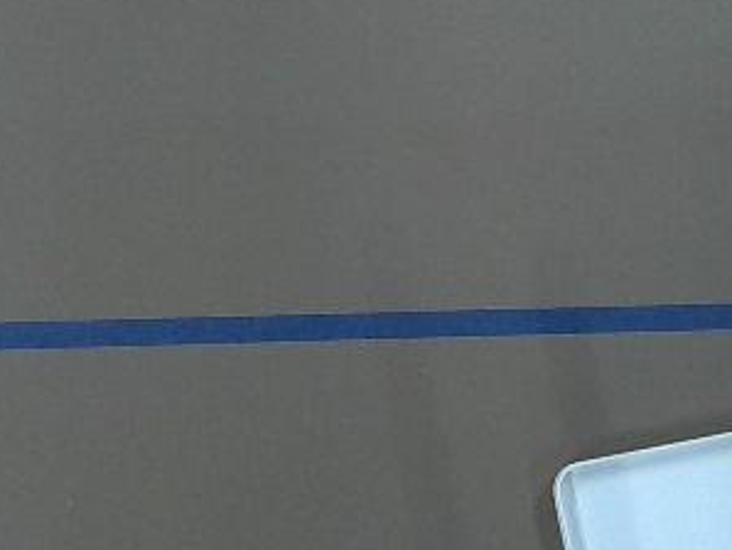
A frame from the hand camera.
How far does the camera sit from the point at <507, 386>, in mm? No need to be exact.
433
What distance is the point at <418, 79> from the camera at, in mm? No need to be exact.
446
Depth of the point at <359, 342> from the viewer, in mm? No need to be exact.
433
